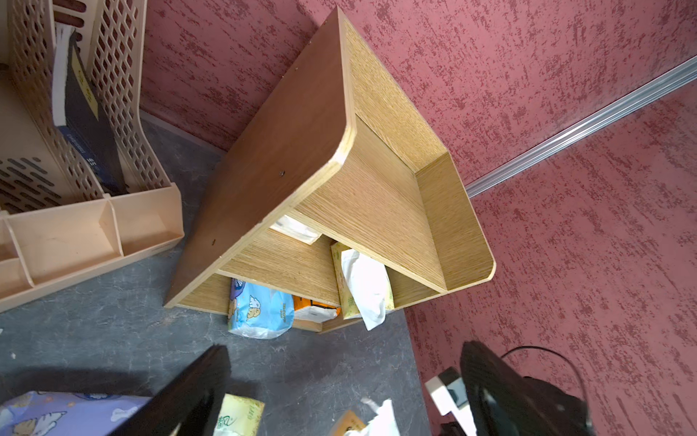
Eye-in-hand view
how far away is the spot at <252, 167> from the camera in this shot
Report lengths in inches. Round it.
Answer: 12 inches
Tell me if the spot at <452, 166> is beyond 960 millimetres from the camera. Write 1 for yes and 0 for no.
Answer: 0
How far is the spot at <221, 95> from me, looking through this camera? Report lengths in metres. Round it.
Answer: 0.51 metres
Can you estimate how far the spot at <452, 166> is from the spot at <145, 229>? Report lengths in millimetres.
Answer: 549 millimetres
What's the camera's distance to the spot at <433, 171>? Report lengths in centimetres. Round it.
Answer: 50 centimetres
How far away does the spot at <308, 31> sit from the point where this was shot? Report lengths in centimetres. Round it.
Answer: 43 centimetres
